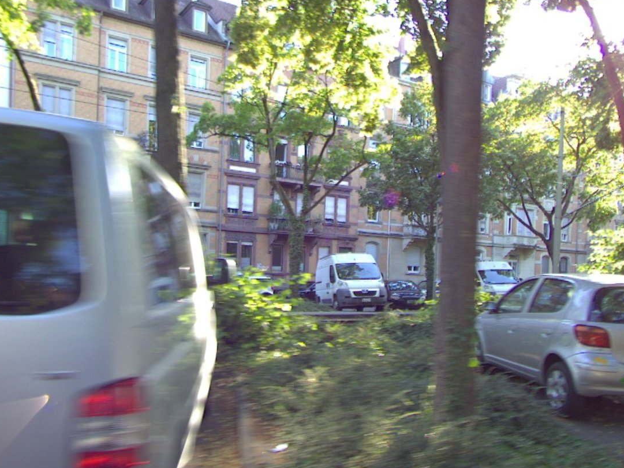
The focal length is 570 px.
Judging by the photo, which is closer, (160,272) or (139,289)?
(139,289)

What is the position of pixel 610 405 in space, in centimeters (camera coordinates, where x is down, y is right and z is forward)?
(190, 339, 681)

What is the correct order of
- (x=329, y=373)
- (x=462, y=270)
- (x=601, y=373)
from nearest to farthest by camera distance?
(x=462, y=270), (x=329, y=373), (x=601, y=373)

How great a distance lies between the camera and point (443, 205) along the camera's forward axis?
3.98 meters

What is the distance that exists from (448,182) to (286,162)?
3527 cm

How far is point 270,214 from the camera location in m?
38.6

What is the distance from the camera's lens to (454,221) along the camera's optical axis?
3.96 metres

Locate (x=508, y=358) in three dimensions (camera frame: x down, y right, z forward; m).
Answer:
(1.53, 2.48, 7.50)

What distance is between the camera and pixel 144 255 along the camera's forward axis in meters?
1.99

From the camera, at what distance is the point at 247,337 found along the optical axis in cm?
762

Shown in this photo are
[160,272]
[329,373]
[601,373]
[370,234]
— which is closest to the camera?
[160,272]

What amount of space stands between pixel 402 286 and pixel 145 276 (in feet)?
81.2

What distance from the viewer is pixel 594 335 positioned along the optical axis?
614cm

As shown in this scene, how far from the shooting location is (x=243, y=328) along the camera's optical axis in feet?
25.1

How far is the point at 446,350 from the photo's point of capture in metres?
3.90

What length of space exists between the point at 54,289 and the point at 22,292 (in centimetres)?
9

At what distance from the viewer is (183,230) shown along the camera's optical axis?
3790mm

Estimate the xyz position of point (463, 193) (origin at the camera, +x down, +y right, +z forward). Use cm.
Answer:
(-25, 99, 396)

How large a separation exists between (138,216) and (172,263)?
3.36 ft

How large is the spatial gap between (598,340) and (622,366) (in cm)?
32

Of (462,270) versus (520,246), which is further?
(520,246)

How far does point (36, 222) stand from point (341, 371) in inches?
169

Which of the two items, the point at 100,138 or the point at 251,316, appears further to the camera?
the point at 251,316
